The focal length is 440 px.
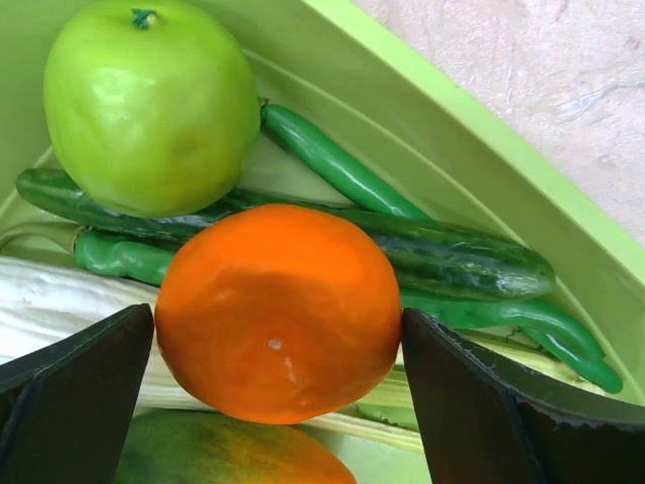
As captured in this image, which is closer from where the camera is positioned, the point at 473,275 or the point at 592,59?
the point at 473,275

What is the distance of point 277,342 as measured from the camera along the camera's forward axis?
0.130m

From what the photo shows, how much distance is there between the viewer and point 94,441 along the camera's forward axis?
0.101 m

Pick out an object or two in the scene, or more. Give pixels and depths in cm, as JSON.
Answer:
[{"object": "green apple", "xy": [150, 106], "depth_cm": 13.5}]

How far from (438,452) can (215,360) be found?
2.68 inches

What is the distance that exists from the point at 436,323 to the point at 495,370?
0.034 m

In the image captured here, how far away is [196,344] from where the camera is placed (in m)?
0.132

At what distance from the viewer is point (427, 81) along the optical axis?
5.27 inches

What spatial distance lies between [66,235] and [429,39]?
0.649 feet

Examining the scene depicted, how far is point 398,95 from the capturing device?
14.6cm

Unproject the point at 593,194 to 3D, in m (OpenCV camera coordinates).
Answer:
(0.132, -0.023, 0.220)

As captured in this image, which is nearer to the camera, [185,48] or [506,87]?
[185,48]

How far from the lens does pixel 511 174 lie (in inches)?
5.59

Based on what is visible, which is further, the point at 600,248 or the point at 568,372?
the point at 568,372

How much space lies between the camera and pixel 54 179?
7.27 inches

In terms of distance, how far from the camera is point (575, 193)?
13.8 centimetres

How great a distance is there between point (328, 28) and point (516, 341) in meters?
0.160

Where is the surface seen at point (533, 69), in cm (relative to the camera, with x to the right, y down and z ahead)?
(10.1, -8.3, 21.5)
